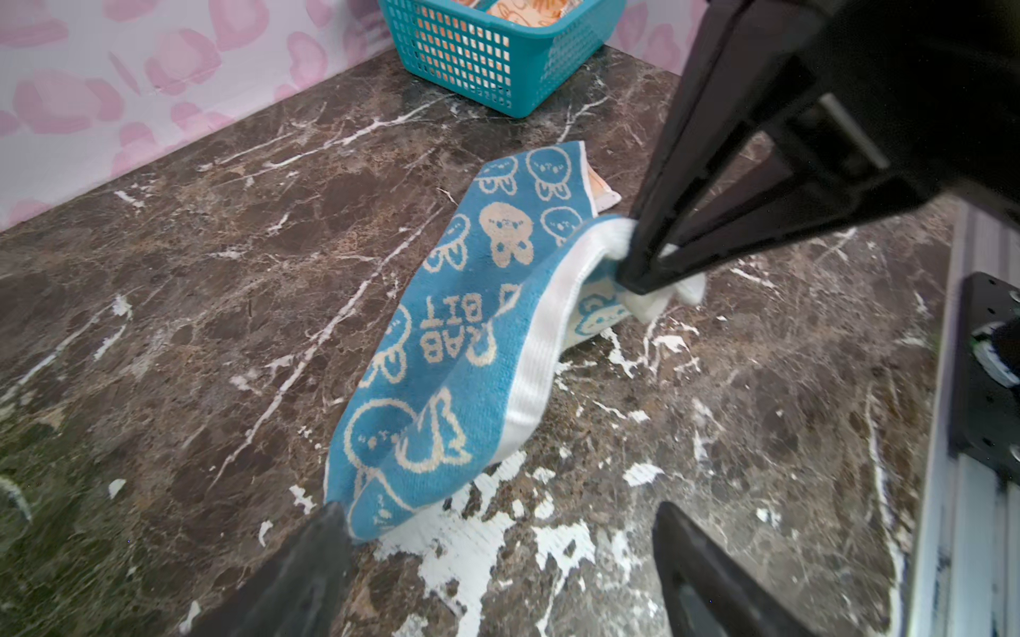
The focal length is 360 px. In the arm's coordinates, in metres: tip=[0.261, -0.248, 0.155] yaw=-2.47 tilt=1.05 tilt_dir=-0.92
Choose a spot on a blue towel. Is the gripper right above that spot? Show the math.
Blue towel: at (462, 423)
Going straight down, the gripper lands at: (483, 551)
Gap right in the picture: about -0.011 m
Gap up in the picture: about 0.037 m
Picture right, in the arm's axes = (cos(yaw), sin(yaw)) = (cos(-2.47), sin(-2.47)) = (-0.783, -0.622)
Picture up, in the arm's axes = (-sin(yaw), cos(yaw)) = (0.622, -0.783)
Move = gap right * picture right + gap up * picture up = -0.011 * (-0.783, -0.622) + 0.037 * (0.622, -0.783) = (0.032, -0.022) m
New position = tip + move = (0.261, -0.248) + (0.032, -0.022) = (0.293, -0.270) m
Length of the move = sqrt(0.032^2 + (-0.022)^2) = 0.039 m
Lined up (within 0.02 m)? 0.039 >= 0.02, so no
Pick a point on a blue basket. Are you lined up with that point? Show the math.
Blue basket: at (501, 62)
Going straight down, the gripper lands at: (483, 551)
Gap right in the picture: about 0.015 m
Gap up in the picture: about 0.420 m
Picture right, in the arm's axes = (cos(yaw), sin(yaw)) = (cos(-2.47), sin(-2.47)) = (-0.783, -0.622)
Picture up, in the arm's axes = (-sin(yaw), cos(yaw)) = (0.622, -0.783)
Move = gap right * picture right + gap up * picture up = 0.015 * (-0.783, -0.622) + 0.420 * (0.622, -0.783) = (0.249, -0.338) m
New position = tip + move = (0.261, -0.248) + (0.249, -0.338) = (0.510, -0.586) m
Length of the move = sqrt(0.249^2 + (-0.338)^2) = 0.420 m
Lined up (within 0.02 m)? 0.420 >= 0.02, so no
